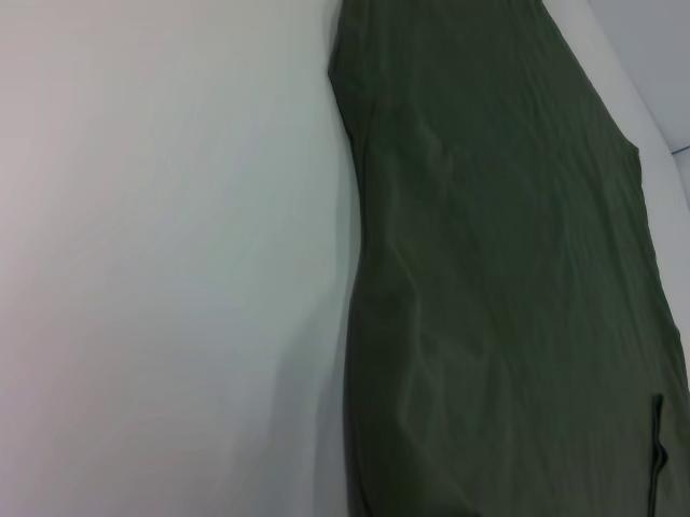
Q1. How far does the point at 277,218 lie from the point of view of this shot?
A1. About 22.5cm.

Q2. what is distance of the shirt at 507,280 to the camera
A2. About 36.1cm.

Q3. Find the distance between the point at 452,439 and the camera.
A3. About 25.7cm.

